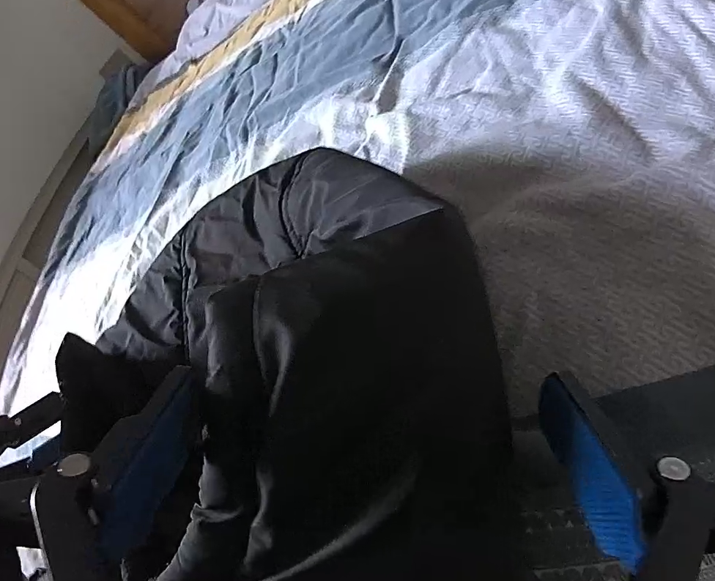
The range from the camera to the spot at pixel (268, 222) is 236 millimetres.
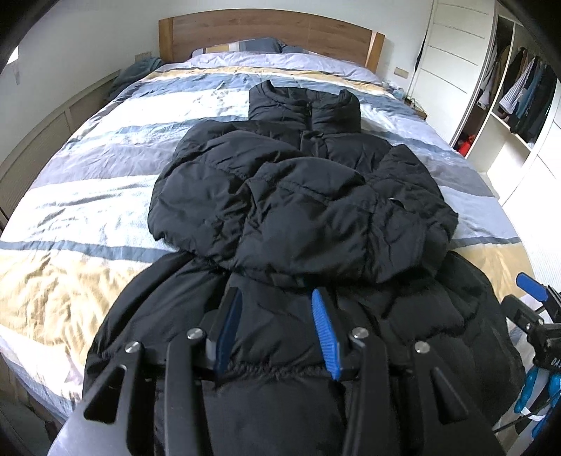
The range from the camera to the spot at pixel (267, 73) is 957 millimetres.
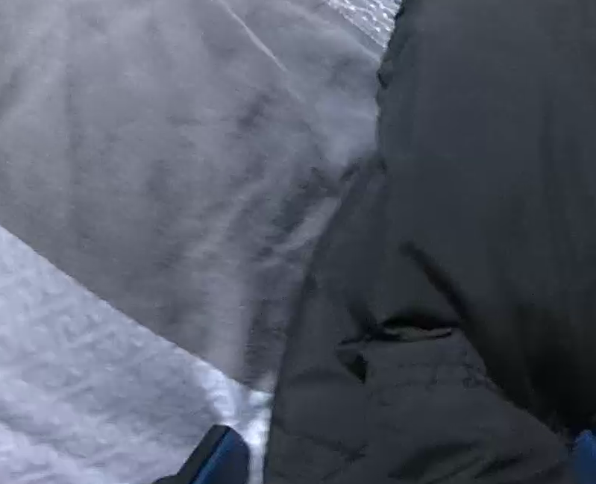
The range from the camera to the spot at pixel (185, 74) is 116 millimetres.
